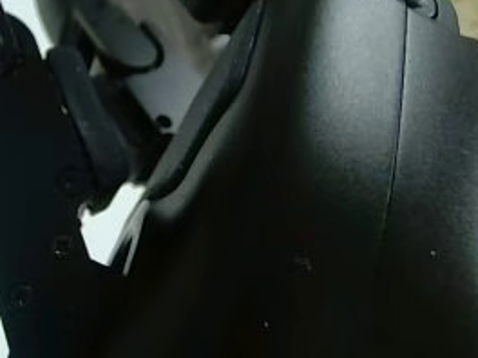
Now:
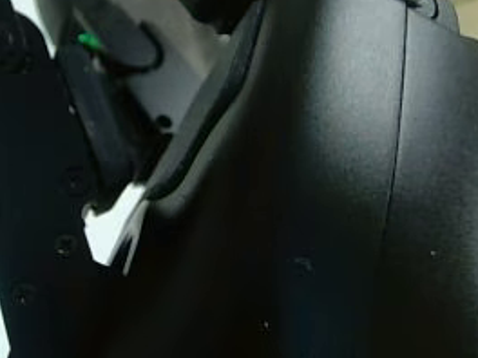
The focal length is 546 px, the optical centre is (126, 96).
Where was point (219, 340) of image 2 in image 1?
on the gripper
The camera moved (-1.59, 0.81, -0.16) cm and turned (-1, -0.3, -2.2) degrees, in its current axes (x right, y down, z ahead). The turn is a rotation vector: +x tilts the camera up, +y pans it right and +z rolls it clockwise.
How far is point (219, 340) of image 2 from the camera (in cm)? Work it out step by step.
In image 1: it moves with the camera, so can't triangulate
Depth by eye: about 6.1 cm
